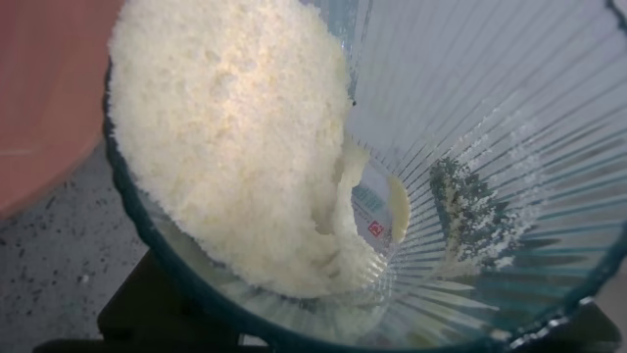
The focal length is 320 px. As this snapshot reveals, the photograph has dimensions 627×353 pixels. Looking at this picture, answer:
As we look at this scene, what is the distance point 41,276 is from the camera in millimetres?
148

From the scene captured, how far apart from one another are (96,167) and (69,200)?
23 millimetres

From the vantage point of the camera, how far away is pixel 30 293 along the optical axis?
0.143 meters

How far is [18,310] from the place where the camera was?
0.139m

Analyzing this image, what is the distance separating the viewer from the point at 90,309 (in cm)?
16.7

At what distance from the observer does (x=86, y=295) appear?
0.166 metres

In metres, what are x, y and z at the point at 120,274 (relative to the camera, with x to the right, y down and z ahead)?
(-0.112, 0.055, 0.186)

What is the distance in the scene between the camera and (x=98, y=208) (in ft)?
0.578

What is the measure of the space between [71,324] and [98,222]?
52 millimetres

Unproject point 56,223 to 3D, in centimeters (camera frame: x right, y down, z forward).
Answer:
(-12.6, 2.1, 15.5)

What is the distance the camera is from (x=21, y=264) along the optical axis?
5.56 inches

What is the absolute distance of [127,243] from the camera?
0.628ft

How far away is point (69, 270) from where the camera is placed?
159mm

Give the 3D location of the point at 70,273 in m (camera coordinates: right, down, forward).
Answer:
(-0.122, 0.047, 0.159)
